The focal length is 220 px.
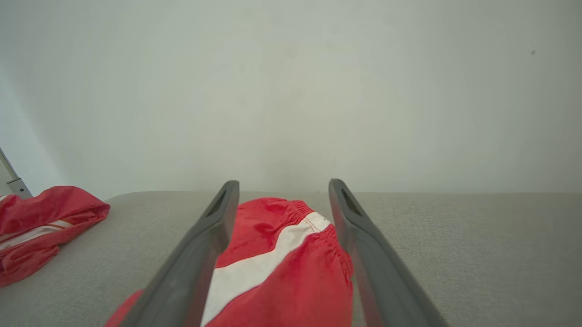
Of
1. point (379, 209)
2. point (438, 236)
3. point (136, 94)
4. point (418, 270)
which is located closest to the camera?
point (418, 270)

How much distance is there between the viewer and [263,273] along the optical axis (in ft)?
0.557

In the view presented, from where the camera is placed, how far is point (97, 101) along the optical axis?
2.221 feet

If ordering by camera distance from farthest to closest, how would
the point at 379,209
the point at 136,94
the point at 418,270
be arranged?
the point at 136,94 → the point at 379,209 → the point at 418,270

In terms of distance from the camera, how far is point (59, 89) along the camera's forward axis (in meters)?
0.700

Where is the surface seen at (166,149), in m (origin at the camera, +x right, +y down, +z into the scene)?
(-0.387, -0.094, 0.682)

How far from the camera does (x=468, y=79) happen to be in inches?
16.42

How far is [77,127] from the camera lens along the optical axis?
29.55 inches

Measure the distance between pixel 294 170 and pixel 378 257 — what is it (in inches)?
20.81

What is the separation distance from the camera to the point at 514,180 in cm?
46.4

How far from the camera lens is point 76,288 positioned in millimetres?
263

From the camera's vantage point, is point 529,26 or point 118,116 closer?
point 529,26

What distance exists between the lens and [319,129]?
0.532 metres

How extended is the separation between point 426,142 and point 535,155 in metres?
0.214

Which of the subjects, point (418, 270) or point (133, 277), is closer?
point (418, 270)

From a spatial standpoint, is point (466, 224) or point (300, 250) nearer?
point (300, 250)

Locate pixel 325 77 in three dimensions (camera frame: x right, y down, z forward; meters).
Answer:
(0.073, -0.222, 0.482)

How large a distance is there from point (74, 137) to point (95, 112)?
0.182 m

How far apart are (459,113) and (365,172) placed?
22.3cm

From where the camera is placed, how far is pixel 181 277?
0.206 feet

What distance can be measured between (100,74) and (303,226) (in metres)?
0.796

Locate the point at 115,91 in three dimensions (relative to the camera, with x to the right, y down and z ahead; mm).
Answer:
(-525, -263, 644)

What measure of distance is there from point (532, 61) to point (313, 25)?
1.344 feet
